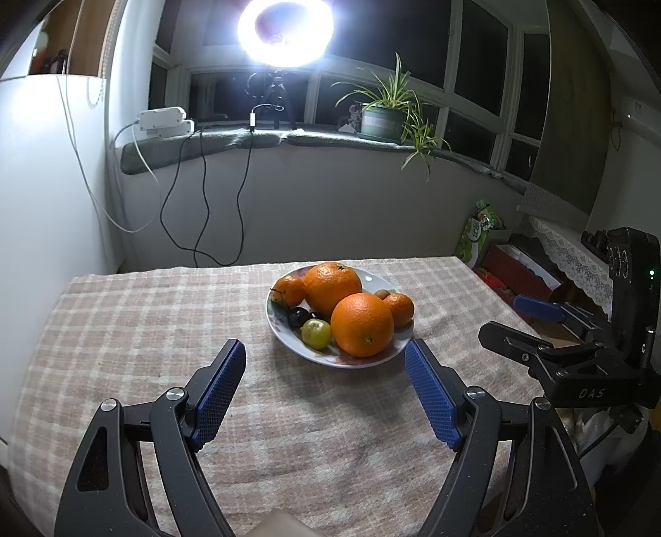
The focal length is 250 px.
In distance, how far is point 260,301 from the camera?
338mm

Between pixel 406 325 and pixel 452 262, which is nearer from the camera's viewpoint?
pixel 406 325

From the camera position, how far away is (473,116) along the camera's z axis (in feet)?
4.428

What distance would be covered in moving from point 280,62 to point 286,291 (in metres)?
0.653

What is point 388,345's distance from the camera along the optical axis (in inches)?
10.51

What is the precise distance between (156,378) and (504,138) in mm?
2422

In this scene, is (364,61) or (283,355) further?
(364,61)

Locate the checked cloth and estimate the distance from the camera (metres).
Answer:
[144,330], 0.258 metres

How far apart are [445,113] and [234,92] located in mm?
1325

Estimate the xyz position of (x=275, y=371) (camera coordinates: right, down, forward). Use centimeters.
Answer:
(-5.2, 10.3, 25.0)

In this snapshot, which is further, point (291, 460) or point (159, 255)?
point (159, 255)

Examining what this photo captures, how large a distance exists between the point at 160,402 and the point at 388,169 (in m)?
0.737

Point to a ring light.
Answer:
(285, 31)

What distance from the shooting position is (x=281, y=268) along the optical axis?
0.411 meters

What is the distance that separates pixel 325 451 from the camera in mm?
182

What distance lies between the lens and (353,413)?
0.711 ft

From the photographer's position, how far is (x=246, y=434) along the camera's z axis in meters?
0.185

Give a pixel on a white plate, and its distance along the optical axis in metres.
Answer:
(289, 345), 0.243 metres

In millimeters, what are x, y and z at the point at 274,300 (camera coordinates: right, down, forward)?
(-59, 31, 287)

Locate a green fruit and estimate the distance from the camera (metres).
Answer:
[315, 334], 0.257 metres

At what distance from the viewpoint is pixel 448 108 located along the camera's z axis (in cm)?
128.9

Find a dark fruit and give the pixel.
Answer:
(298, 317)
